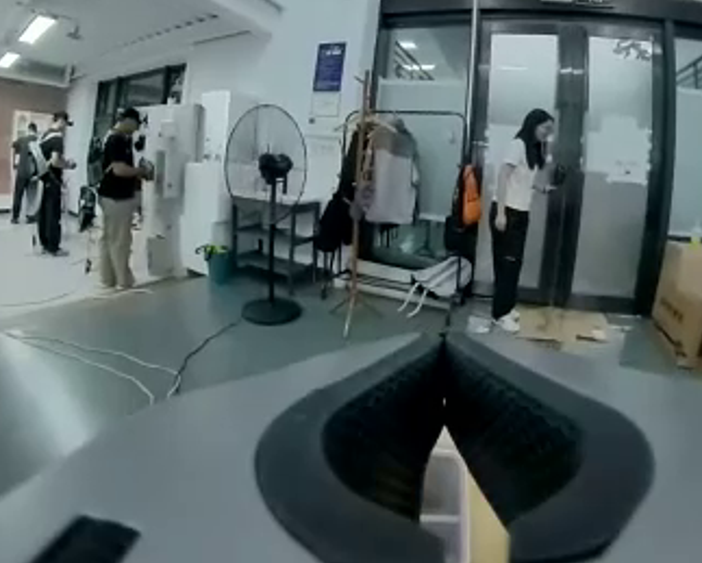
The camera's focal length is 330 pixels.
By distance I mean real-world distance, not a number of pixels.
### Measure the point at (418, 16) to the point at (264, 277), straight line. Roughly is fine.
2.8 m

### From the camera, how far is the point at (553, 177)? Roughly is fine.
2.1 m

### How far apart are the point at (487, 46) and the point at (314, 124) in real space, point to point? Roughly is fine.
1.7 m

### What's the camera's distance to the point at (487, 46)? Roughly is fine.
2.1 m

